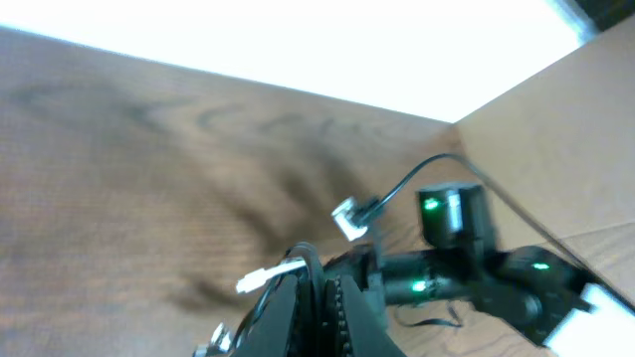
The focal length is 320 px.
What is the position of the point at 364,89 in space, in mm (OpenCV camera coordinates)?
(103, -196, 708)

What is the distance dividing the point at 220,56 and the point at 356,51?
240 mm

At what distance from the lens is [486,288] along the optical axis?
0.296 metres

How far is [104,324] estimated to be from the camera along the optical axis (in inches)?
13.11

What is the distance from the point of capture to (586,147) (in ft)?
2.453

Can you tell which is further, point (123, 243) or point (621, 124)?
point (621, 124)

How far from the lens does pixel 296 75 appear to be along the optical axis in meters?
0.605

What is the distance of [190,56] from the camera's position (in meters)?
0.494

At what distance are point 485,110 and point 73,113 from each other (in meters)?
0.967

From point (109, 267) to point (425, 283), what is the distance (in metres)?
0.344

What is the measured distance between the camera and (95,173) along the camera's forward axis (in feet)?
1.259

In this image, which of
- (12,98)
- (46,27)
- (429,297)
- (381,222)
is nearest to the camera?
(429,297)

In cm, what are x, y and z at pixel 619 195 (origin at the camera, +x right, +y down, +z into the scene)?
(66.8, 3.7, 70.3)

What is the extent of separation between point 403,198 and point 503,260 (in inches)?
16.12

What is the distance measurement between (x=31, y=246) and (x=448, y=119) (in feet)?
3.254

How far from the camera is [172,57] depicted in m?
0.487

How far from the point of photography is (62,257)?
33.5cm

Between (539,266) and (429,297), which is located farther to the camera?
(429,297)

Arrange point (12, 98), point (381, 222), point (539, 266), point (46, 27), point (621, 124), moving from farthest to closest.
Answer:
point (621, 124) > point (381, 222) > point (46, 27) > point (12, 98) > point (539, 266)

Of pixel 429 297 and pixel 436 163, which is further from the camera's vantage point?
pixel 436 163

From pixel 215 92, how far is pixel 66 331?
1.220 ft

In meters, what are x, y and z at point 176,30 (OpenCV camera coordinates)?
(-0.194, -0.204, 0.443)

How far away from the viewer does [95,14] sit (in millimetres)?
393
